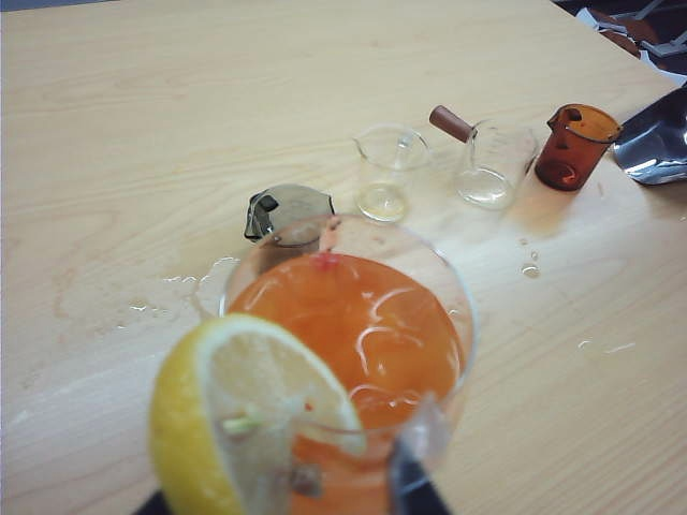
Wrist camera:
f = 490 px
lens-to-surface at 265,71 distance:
54.8 cm
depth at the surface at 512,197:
45.9 cm
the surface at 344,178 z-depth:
45.1 cm
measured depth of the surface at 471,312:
36.9 cm
